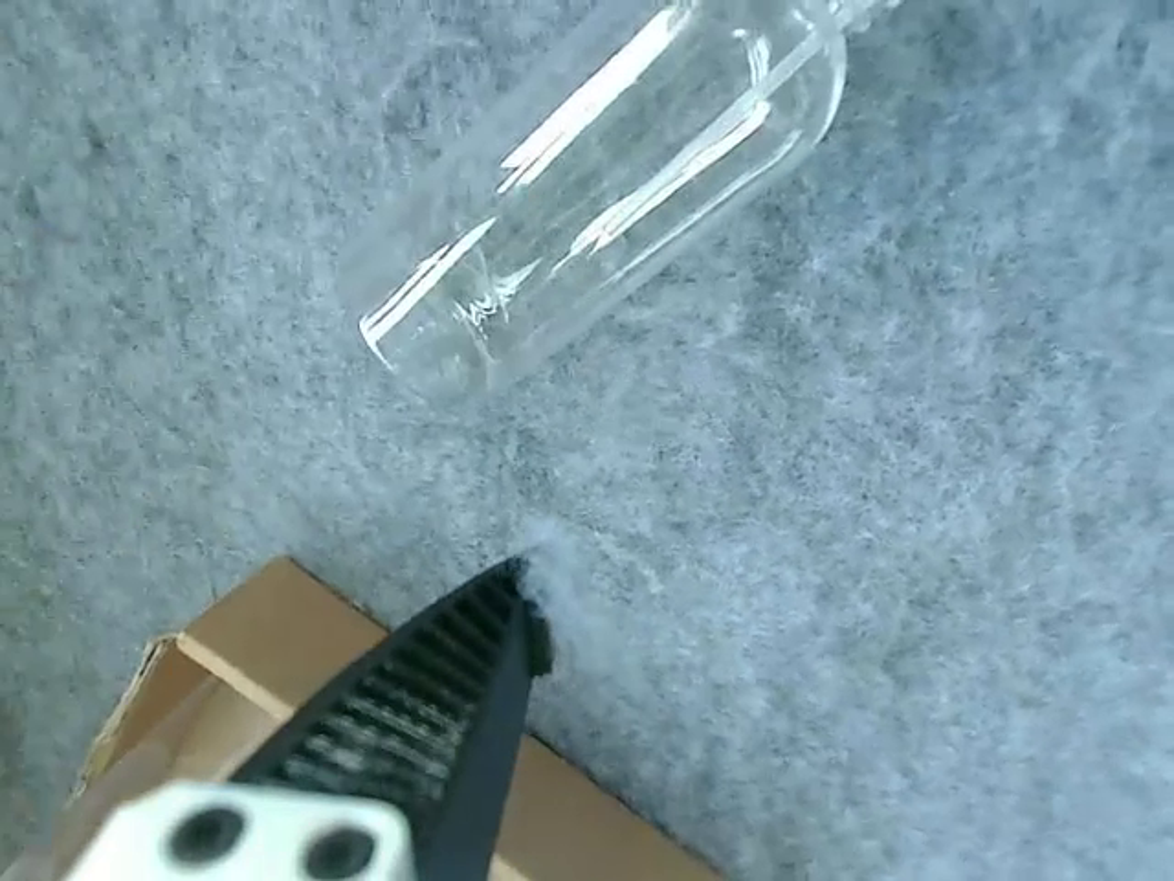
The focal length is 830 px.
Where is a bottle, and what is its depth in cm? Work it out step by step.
Position in the image: (606, 175)
Edge pixels: (544, 59), (688, 245)
Span in pixels = √((688 - 544)² + (245 - 59)²) = 235 px
Real span ≈ 4.7 cm
Depth = focal length × real span / span in pixels = 830 × 4.7 / 235 = 16.6 cm
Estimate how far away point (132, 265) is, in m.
0.21
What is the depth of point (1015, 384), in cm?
16.5
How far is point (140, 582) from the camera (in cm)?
24.4
